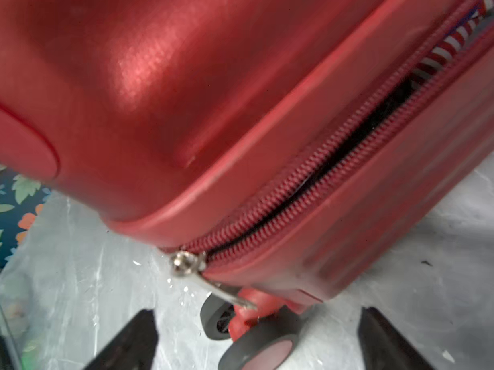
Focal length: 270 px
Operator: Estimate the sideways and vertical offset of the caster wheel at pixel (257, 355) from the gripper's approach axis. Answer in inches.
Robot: right 0.1 inches / down 3.0 inches
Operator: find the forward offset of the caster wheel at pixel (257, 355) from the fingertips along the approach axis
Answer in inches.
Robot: 1.3 inches
